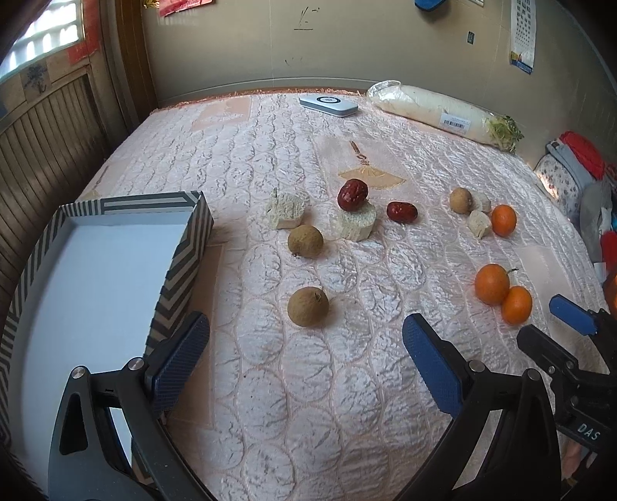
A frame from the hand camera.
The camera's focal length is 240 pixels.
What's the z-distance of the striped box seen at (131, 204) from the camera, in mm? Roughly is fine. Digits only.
172
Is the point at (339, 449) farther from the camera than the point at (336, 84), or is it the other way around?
point at (336, 84)
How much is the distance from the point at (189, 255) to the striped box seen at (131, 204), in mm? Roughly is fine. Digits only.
96
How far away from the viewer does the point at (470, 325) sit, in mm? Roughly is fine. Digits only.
141
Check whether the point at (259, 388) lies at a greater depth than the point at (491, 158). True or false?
false
